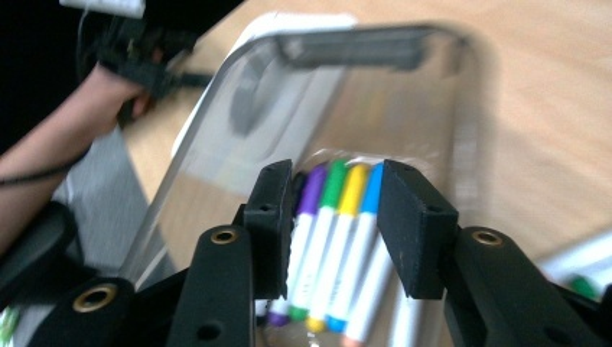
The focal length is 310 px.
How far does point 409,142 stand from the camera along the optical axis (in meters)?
0.28

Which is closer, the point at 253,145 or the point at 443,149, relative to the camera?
the point at 443,149

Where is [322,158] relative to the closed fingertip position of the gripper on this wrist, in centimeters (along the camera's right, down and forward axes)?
(0.8, -2.1, 19.6)

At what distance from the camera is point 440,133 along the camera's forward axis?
10.99 inches

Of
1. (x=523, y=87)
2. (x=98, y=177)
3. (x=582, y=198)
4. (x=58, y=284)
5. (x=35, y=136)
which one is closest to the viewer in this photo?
(x=582, y=198)

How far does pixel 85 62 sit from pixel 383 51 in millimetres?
370

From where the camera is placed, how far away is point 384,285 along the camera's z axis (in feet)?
0.76

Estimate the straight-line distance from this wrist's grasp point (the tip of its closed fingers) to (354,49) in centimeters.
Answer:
12.3

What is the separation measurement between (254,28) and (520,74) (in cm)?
31.9

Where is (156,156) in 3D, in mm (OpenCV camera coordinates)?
(-188, -20, 396)

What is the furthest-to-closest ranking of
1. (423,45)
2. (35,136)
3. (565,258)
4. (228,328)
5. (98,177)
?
(98,177)
(35,136)
(565,258)
(423,45)
(228,328)

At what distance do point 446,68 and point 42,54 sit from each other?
542 mm

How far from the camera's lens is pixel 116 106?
1.299 feet

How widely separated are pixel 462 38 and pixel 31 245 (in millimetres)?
505

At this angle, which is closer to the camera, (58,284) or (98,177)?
(58,284)

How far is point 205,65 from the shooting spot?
444 millimetres

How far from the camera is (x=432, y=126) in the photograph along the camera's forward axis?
0.28 metres

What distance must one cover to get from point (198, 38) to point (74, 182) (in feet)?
4.31

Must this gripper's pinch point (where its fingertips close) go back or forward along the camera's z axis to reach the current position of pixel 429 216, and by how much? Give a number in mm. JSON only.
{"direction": "back", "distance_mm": 41}

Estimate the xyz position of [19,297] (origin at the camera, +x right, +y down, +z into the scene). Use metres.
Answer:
(-0.386, 0.168, 0.422)

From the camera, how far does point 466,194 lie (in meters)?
0.13

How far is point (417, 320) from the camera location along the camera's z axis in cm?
21.3

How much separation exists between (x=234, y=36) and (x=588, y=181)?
1.412 ft

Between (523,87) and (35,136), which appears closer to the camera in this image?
(523,87)

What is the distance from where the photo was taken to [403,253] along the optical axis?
8.3 cm

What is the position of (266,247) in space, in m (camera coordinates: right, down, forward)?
(-0.009, 0.018, 0.075)

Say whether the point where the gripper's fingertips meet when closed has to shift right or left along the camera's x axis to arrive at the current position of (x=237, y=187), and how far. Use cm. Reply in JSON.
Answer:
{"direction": "left", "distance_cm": 7.9}
